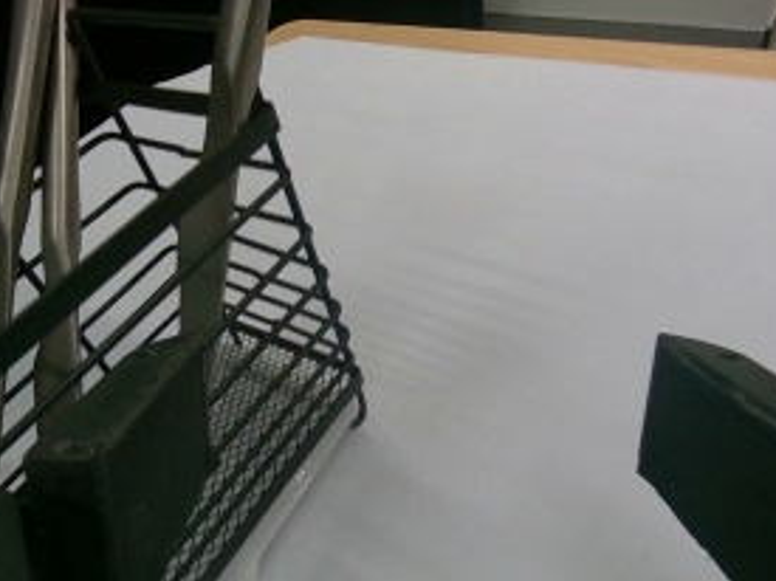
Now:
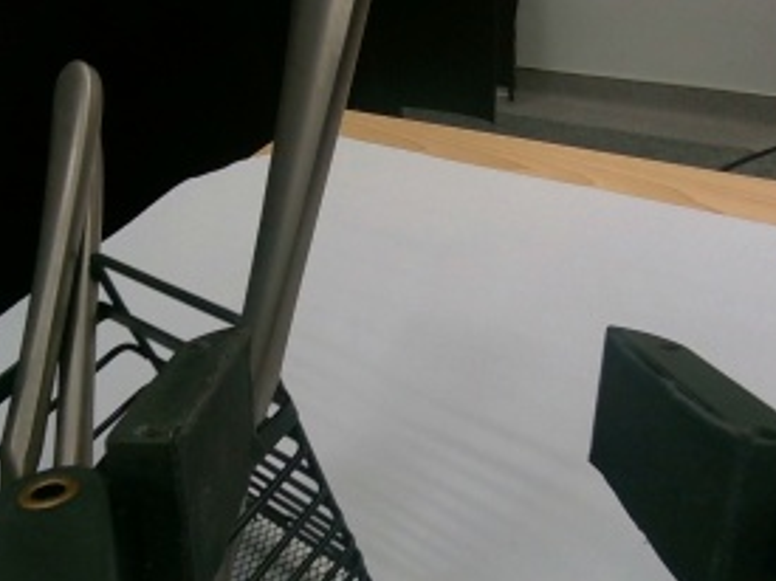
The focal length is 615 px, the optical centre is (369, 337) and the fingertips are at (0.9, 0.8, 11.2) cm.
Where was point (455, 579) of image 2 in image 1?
[440, 385]
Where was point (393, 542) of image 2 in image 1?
[377, 361]
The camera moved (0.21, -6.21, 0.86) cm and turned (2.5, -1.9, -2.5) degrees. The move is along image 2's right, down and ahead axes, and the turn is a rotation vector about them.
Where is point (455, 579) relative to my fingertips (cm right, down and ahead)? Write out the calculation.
In image 1: (440, 385)
Lens distortion: small
Without the rotation = (440, 385) rotated by (-2.5, 1.9, 2.5) degrees = (458, 416)
Disparity in y = 416 - 579 = -163 px
Pixels from centre = 416 - 337 = 79 px
Depth = (focal length × move down - pixels from centre × move ahead) / disparity = (615 × (-6.21) - 79 × 0.86) / (-163) = (-3819.15 - 67.94) / (-163) = -3887.09 / (-163) = 23.8 cm
Right of the camera = (x - centre x) × depth / focal length = (455 - 369) × 23.8 / 615 = 3.3 cm
Down from the camera = (y - centre y) × depth / focal length = (579 - 337) × 23.8 / 615 = 9.4 cm
Offset = (right, down, depth) - fingertips = (3.3, 9.4, 23.8) - (0.9, 0.8, 11.2) = (2.4, 8.6, 12.6) cm
Between the fingers? no
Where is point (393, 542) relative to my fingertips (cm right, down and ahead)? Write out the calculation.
In image 1: (377, 361)
Lens distortion: small
Without the rotation = (377, 361) rotated by (-2.5, 1.9, 2.5) degrees = (396, 389)
Disparity in y = 389 - 542 = -153 px
Pixels from centre = 389 - 337 = 52 px
Depth = (focal length × move down - pixels from centre × move ahead) / disparity = (615 × (-6.21) - 52 × 0.86) / (-153) = (-3819.15 - 44.72) / (-153) = -3863.87 / (-153) = 25.3 cm
Right of the camera = (x - centre x) × depth / focal length = (393 - 369) × 25.3 / 615 = 1.0 cm
Down from the camera = (y - centre y) × depth / focal length = (542 - 337) × 25.3 / 615 = 8.4 cm
Offset = (right, down, depth) - fingertips = (1.0, 8.4, 25.3) - (0.9, 0.8, 11.2) = (0.1, 7.6, 14.1) cm
Between the fingers? no
